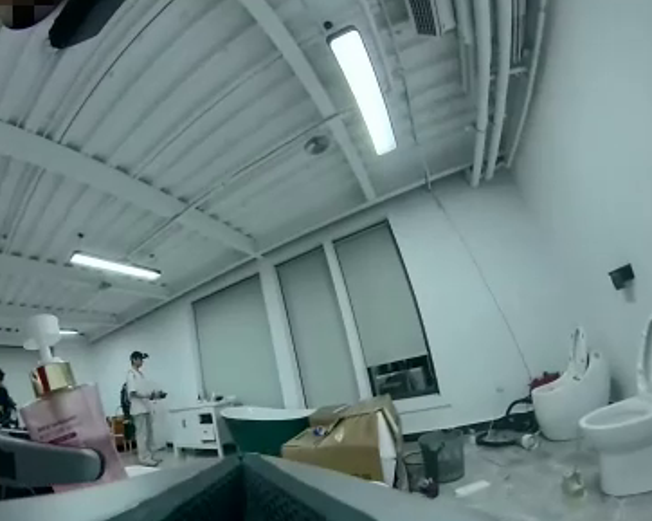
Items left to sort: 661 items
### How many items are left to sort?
661 items

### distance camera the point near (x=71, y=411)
12 cm.

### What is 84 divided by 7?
12

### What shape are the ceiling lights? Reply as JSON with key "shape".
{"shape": "long rectangle"}

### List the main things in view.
Pump bottle, cardboard box, bathtub, toilets, windows, ceiling lights, person

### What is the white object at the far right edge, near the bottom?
A toilet

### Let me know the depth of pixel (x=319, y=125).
217 cm.

